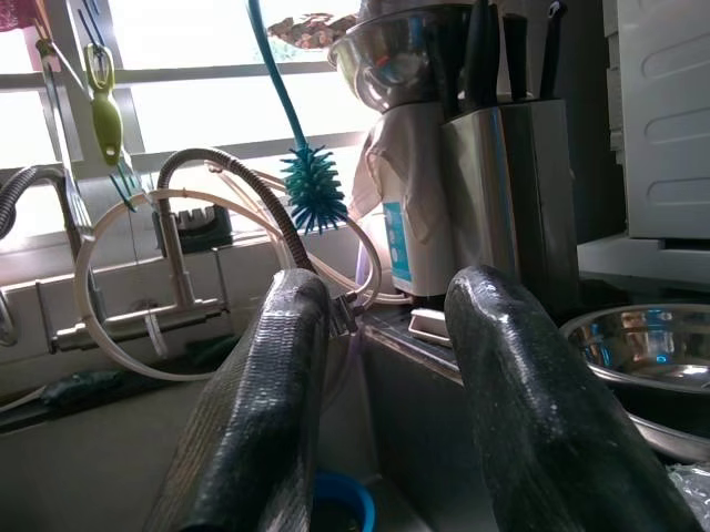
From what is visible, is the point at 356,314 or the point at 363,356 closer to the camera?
the point at 356,314

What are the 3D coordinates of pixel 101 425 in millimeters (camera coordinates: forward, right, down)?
(485, -282, 173)

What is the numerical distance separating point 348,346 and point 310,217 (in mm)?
216

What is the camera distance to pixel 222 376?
0.206 feet

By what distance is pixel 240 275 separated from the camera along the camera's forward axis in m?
0.561

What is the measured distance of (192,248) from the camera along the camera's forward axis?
1.840ft

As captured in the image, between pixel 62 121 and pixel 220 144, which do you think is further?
pixel 220 144

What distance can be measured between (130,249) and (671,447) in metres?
0.559

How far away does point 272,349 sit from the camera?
6.5 centimetres

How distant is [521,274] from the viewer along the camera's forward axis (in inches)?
18.02

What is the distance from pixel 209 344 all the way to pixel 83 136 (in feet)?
0.902

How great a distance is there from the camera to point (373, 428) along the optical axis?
0.604 m

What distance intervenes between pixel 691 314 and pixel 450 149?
0.276 meters

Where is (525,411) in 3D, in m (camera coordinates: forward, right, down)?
(0.061, 0.023, 0.020)

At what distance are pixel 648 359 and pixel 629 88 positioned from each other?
45.8cm

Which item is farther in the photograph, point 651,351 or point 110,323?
point 110,323

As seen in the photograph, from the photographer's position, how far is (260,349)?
65mm

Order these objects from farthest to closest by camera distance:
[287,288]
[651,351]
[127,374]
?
[127,374] > [651,351] > [287,288]

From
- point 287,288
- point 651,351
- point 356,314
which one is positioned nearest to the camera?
point 287,288

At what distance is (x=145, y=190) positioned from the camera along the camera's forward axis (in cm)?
50.0

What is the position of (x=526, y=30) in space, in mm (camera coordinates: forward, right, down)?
(472, 179, -254)

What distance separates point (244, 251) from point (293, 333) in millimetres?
519

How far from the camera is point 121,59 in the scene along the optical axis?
59.4 centimetres
